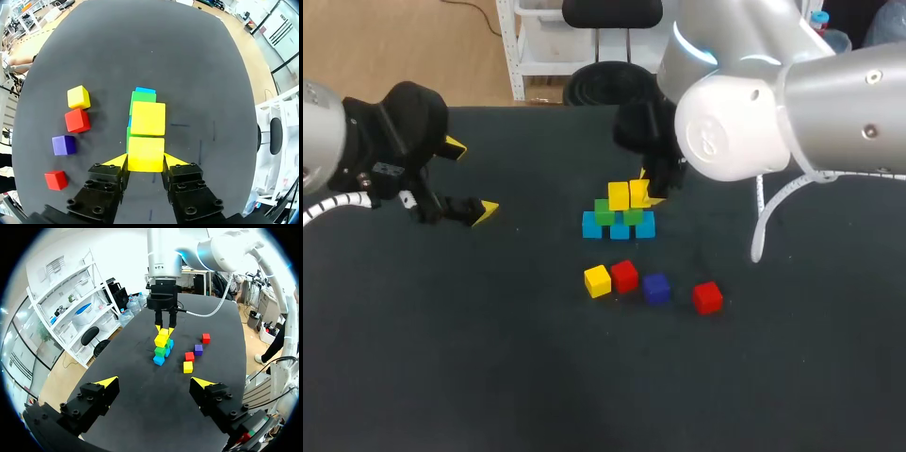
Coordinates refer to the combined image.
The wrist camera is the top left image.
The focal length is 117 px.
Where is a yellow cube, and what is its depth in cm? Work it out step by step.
Location: (145, 154)
Edge pixels: (127, 154), (163, 155)
Size in the image = √((163 - 127)² + (155 - 154)²) = 36 px
Real size ≈ 2.9 cm
Distance = focal length · real size / size in the image = 117 · 2.9 / 36 = 9.4 cm
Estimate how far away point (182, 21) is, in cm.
27.6
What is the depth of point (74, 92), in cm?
15.7
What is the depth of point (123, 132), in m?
0.18
